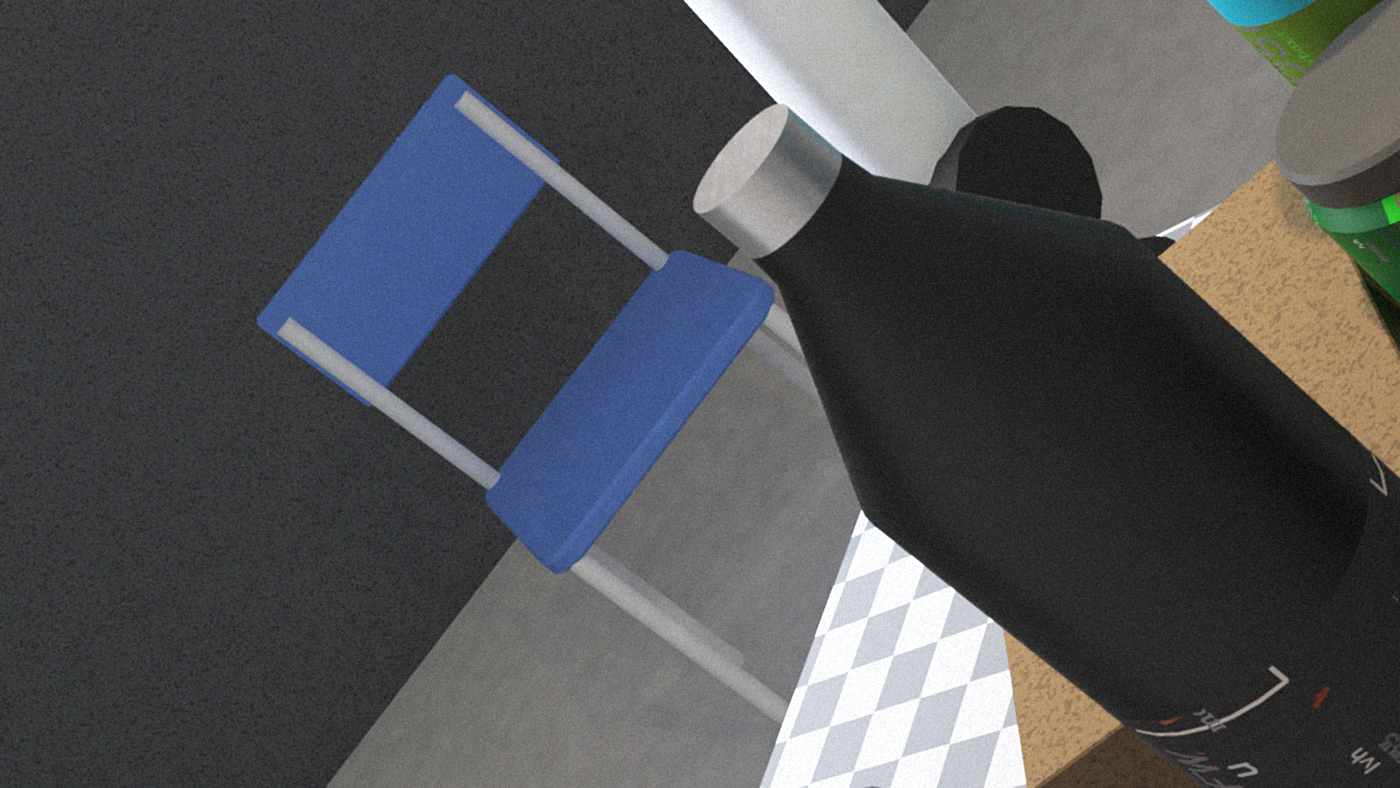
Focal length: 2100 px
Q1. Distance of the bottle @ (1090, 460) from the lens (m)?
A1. 0.44 m

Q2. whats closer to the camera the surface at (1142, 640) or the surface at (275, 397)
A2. the surface at (1142, 640)

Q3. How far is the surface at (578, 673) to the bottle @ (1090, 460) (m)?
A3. 3.09 m

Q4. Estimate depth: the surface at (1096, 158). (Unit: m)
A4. 3.16 m

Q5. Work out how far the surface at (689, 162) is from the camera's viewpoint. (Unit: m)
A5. 4.13 m

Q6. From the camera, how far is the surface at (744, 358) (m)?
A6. 3.79 m

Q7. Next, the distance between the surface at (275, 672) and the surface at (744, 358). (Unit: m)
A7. 1.11 m

